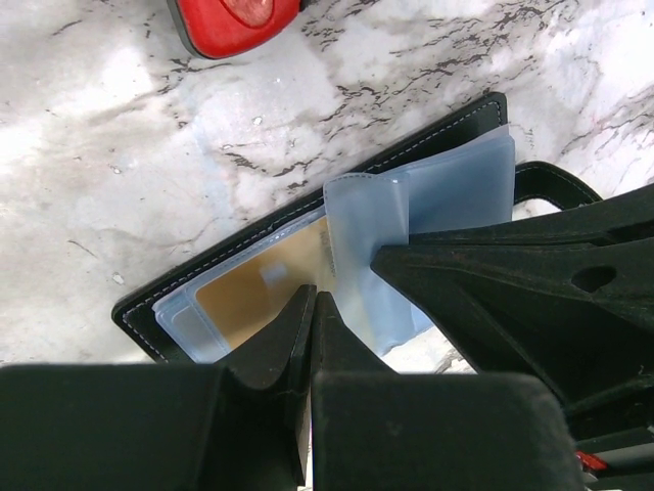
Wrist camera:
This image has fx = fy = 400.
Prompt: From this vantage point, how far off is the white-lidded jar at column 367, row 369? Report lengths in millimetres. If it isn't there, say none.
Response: none

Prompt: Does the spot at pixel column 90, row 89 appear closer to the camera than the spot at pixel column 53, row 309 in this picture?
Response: yes

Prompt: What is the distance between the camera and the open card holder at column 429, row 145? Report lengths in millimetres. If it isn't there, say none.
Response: about 147 mm

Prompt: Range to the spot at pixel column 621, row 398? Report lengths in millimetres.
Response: about 104 mm

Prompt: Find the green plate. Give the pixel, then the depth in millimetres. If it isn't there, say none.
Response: none

